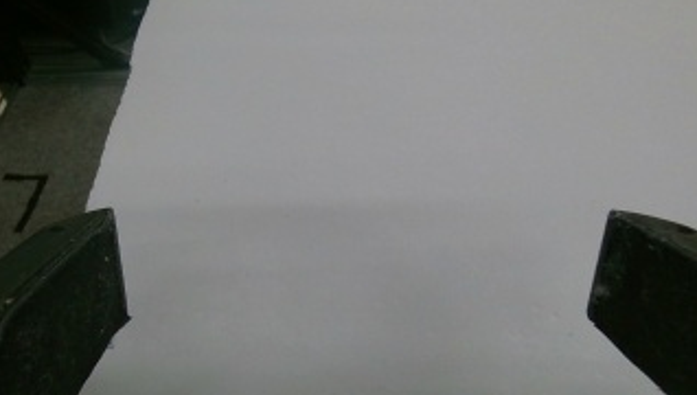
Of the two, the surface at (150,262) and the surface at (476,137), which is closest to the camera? surface at (150,262)
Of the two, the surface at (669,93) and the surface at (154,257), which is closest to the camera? surface at (154,257)
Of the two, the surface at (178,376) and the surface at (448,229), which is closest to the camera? surface at (178,376)
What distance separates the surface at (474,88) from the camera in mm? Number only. 252
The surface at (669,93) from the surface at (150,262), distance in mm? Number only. 261
